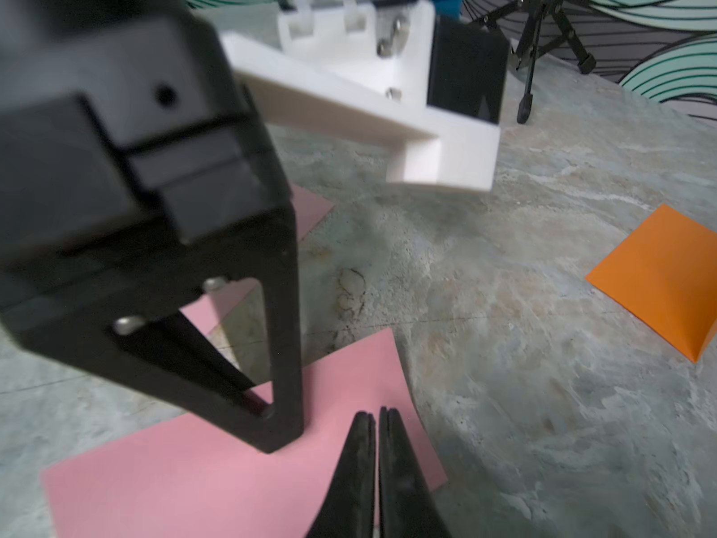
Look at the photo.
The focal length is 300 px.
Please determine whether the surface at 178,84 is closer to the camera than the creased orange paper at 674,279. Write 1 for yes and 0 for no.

1

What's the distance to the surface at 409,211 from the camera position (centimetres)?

I'd say 19.7 cm.

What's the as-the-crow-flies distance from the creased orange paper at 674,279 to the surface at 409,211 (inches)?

6.3 in

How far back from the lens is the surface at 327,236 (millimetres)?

Its depth is about 180 mm.

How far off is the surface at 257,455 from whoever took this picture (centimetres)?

It's roughly 11.3 cm from the lens.

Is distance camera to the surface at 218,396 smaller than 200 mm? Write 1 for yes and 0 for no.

1

